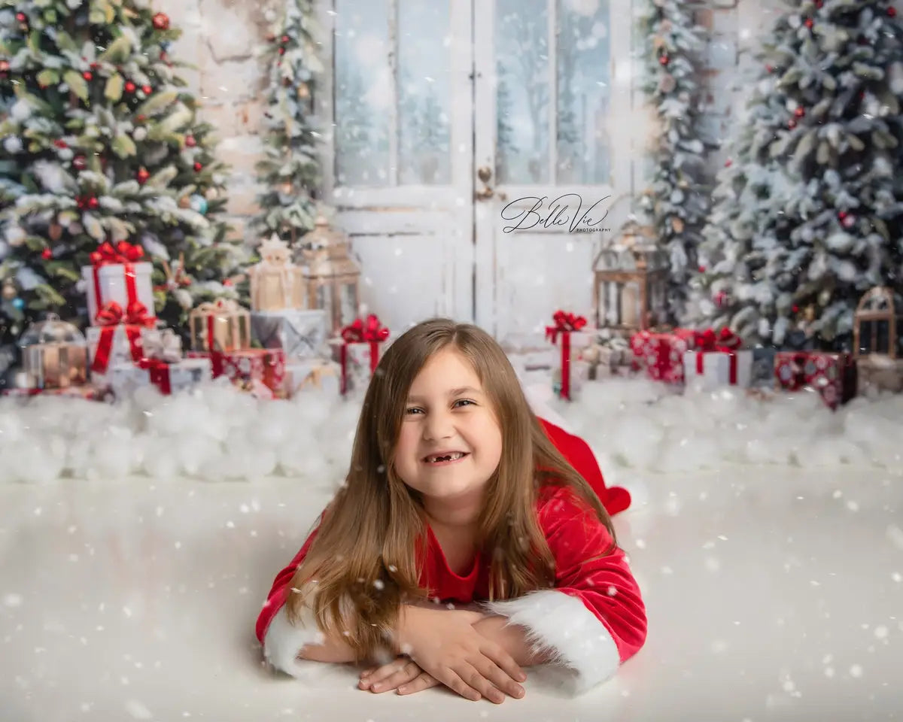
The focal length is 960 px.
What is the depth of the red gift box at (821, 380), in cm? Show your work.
Edges: (773, 373), (856, 381)
Physical size ≈ 30.4 cm
Apparent size = √((856 - 773)² + (381 - 373)²) = 83 px
Depth = focal length × physical size / apparent size = 960 × 30.4 / 83 = 351.6 cm
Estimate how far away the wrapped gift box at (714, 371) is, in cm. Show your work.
Edges: (683, 367), (751, 367)
Physical size ≈ 26.0 cm
Apparent size = 751 - 683 = 68 px
Depth = focal length × physical size / apparent size = 960 × 26.0 / 68 = 367.1 cm
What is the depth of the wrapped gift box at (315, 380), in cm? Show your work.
Edges: (284, 378), (340, 377)
Physical size ≈ 21.2 cm
Apparent size = √((340 - 284)² + (378 - 377)²) = 56 px
Depth = focal length × physical size / apparent size = 960 × 21.2 / 56 = 363.4 cm
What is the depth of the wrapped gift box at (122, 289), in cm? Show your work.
Edges: (86, 293), (153, 293)
Physical size ≈ 24.6 cm
Apparent size = 153 - 86 = 67 px
Depth = focal length × physical size / apparent size = 960 × 24.6 / 67 = 352.5 cm
